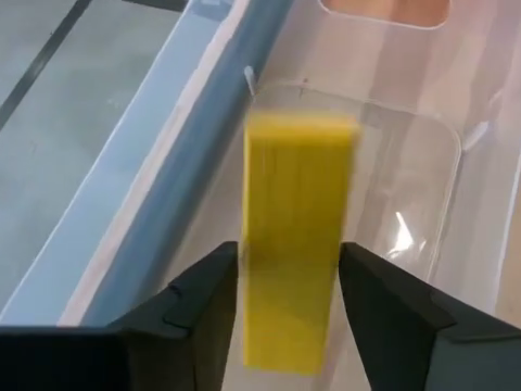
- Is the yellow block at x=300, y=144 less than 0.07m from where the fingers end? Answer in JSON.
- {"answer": true}
